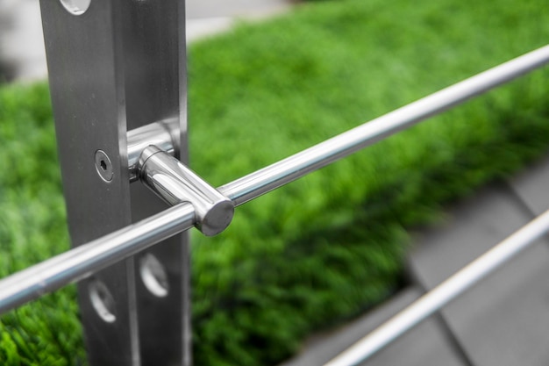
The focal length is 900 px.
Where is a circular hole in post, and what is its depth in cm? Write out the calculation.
Position in the image: (153, 276)
Endpoints: (145, 254), (163, 297)
Apparent size = √((163 − 145)² + (297 − 254)²) = 47 px
True size ≈ 2.3 cm
Distance = focal length × true size / apparent size = 900 × 2.3 / 47 = 44.0 cm
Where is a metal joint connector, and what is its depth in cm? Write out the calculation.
Position in the image: (185, 190)
Endpoints: (140, 154), (230, 223)
Apparent size = √((230 − 140)² + (223 − 154)²) = 113 px
True size ≈ 4.6 cm
Distance = focal length × true size / apparent size = 900 × 4.6 / 113 = 36.6 cm
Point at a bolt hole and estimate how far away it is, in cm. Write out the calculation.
Position in the image: (102, 301)
Endpoints: (93, 280), (112, 322)
Apparent size = √((112 − 93)² + (322 − 280)²) = 46 px
True size ≈ 2.3 cm
Distance = focal length × true size / apparent size = 900 × 2.3 / 46 = 45.0 cm
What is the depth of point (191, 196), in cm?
36.0
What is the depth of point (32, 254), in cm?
58.4
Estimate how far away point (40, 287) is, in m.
0.32
